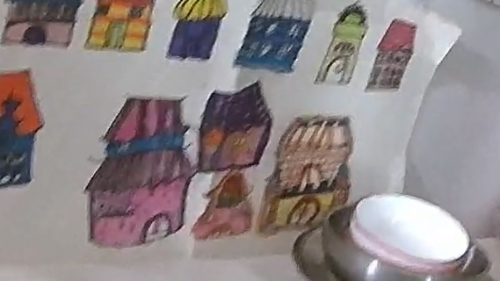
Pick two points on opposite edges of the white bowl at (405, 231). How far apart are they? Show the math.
True size ~ 8.5 cm
Opposite edges: (354, 209), (465, 256)
Apparent size = sqrt((465 - 354)**2 + (256 - 209)**2) = 121 px
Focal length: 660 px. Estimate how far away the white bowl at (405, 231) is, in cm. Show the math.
Depth = focal length * true size / apparent size = 660 * 8.5 / 121 = 46.4 cm
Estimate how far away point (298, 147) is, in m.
0.51
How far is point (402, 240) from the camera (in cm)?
45.1
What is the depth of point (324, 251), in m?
0.45
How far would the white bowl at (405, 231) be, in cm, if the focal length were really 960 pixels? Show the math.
Depth = focal length * true size / apparent size = 960 * 8.5 / 121 = 67.4 cm
